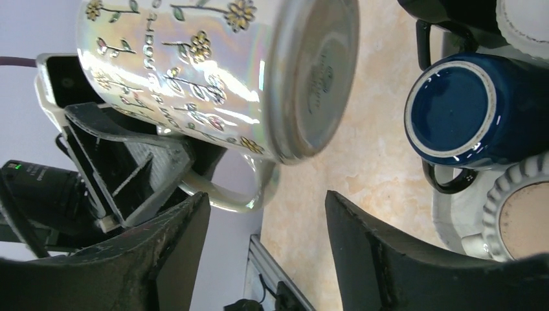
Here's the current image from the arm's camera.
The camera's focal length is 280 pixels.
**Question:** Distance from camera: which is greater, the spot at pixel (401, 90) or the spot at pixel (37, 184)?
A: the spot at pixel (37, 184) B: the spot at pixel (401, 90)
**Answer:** B

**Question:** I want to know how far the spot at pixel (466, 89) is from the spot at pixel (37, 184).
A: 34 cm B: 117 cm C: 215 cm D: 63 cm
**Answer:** A

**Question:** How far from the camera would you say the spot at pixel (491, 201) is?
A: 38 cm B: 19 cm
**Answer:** B

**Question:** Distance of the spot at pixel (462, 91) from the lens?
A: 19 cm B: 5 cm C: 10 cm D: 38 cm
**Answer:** A

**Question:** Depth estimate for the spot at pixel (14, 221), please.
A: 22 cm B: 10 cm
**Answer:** A

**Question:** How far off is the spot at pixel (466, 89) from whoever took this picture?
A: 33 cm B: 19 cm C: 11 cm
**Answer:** B

